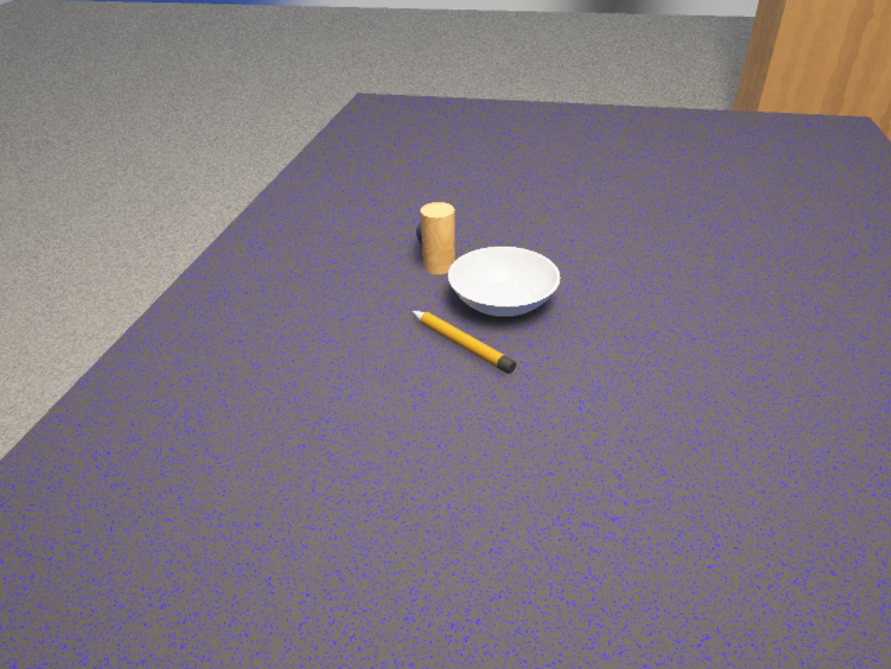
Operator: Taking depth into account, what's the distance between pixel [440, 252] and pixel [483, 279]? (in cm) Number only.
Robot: 5.6
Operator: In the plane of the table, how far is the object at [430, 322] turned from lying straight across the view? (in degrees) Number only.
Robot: 44
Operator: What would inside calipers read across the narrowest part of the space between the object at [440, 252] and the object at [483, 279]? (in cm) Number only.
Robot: 2.5
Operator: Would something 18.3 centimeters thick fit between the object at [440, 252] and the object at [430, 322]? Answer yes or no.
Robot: no
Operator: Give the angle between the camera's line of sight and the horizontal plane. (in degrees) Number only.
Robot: 37
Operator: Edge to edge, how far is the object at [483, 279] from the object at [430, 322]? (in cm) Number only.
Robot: 2.9
